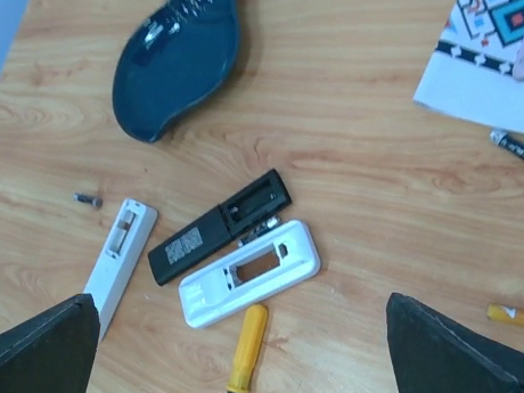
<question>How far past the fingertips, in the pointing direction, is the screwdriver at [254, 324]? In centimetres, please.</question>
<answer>12.8 centimetres</answer>
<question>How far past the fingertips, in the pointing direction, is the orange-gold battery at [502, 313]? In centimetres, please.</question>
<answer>8.8 centimetres</answer>
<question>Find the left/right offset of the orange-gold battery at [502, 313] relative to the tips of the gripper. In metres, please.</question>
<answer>0.175 metres right</answer>
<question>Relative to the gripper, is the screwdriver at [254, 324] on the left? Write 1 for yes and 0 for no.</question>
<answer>0</answer>
